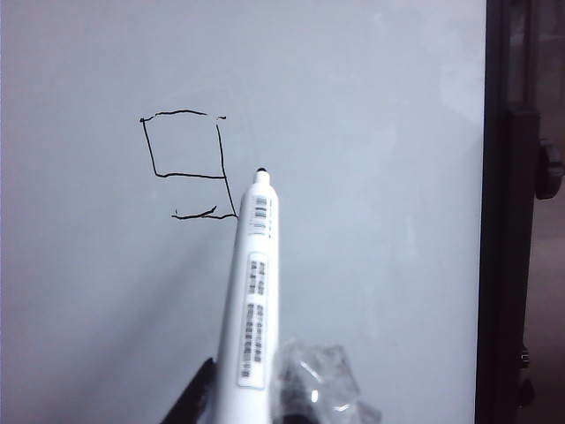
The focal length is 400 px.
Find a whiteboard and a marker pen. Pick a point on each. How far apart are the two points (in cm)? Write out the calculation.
Whiteboard: at (372, 107), depth ≈ 33.0 cm
Marker pen: at (251, 291), depth ≈ 10.7 cm
Offset in the image plane ≈ 13.3 cm
Depth offset = 33.0 - 10.7 = 22.3 cm
Total distance = sqrt(offset in the image plane^2 + depth offset^2) = sqrt(13.3^2 + 22.3^2) = 26.0 cm
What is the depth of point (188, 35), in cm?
32.2
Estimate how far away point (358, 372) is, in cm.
46.6
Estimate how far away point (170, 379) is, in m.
0.513
